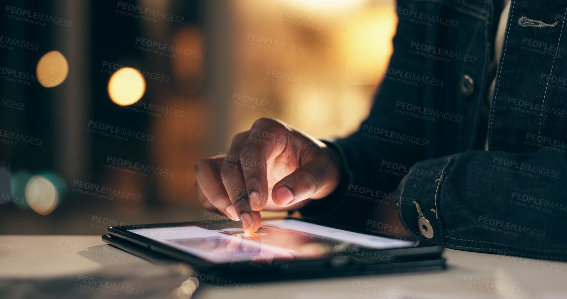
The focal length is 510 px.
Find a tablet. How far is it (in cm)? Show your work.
Pixel: (275, 249)
Opposite edges: (102, 238), (443, 261)
Size in the image = sqrt((443 - 102)**2 + (261 - 238)**2) = 342 px
Real size ~ 22.2 cm
Depth = focal length * real size / size in the image = 510 * 22.2 / 342 = 33.1 cm
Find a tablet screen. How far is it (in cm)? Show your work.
Pixel: (267, 242)
Opposite edges: (129, 230), (415, 244)
Size in the image = sqrt((415 - 129)**2 + (244 - 230)**2) = 286 px
Real size ~ 20.1 cm
Depth = focal length * real size / size in the image = 510 * 20.1 / 286 = 35.8 cm
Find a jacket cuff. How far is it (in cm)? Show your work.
Pixel: (423, 199)
Opposite edges: (418, 238), (426, 160)
Size in the image = sqrt((426 - 418)**2 + (238 - 160)**2) = 78 px
Real size ~ 6.7 cm
Depth = focal length * real size / size in the image = 510 * 6.7 / 78 = 43.8 cm
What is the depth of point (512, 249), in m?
0.382
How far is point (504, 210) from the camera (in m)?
0.385
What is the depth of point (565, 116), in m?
0.458
